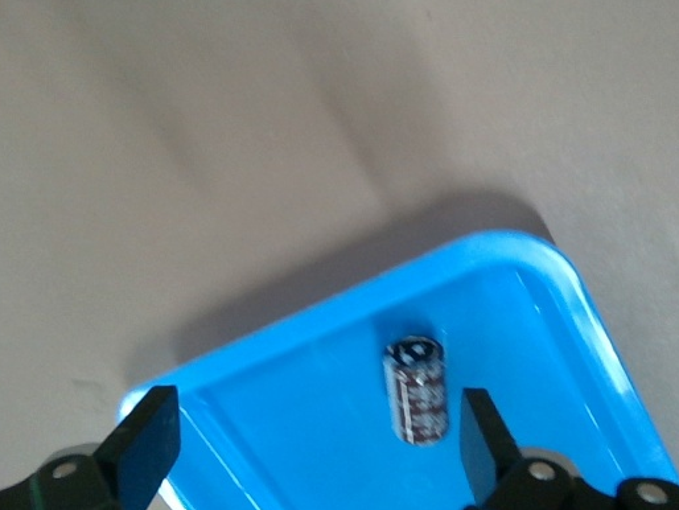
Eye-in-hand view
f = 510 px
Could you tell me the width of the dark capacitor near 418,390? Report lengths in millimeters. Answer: 28 mm
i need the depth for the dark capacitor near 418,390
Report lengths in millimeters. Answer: 246 mm
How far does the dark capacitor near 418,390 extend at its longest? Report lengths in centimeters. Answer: 5.5 cm
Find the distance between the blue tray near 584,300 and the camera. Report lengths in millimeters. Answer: 215 mm
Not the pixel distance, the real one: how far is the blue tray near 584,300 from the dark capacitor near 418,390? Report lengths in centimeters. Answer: 8.7 cm
